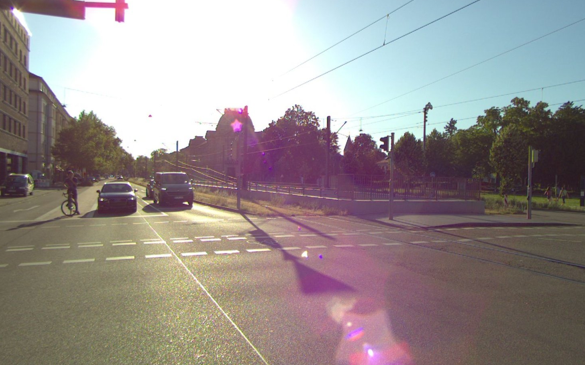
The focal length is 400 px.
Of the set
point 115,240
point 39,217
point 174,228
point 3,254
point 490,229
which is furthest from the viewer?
point 39,217

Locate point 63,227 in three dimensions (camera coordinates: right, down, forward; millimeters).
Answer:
(-7225, 1353, 12199)

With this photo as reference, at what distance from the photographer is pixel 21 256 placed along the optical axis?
24.7 feet

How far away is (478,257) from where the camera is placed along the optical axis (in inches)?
317

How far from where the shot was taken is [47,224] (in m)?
12.8

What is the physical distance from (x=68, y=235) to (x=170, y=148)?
2235 inches

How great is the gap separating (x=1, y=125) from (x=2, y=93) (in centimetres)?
349

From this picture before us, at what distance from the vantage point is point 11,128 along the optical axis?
4776 centimetres

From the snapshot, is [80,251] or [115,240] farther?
[115,240]

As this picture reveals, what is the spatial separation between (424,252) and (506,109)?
82.4m

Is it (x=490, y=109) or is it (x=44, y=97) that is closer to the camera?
(x=44, y=97)

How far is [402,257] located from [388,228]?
4.65 m

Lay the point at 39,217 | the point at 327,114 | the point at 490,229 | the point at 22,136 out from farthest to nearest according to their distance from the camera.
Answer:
the point at 22,136 > the point at 327,114 > the point at 39,217 > the point at 490,229

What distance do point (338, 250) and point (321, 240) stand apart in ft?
4.33

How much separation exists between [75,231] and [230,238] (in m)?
4.81

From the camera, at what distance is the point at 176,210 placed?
18320 mm

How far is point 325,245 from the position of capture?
9.09 meters

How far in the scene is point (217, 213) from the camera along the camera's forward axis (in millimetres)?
16793

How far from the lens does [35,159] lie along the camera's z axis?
2558 inches

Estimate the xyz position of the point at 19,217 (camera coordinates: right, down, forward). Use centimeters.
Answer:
(-1076, 134, 1514)

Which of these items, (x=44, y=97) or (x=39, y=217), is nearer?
(x=39, y=217)

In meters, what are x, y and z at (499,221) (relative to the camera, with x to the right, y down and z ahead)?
(7.78, 1.40, 15.22)

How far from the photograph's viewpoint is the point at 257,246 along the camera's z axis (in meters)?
8.94
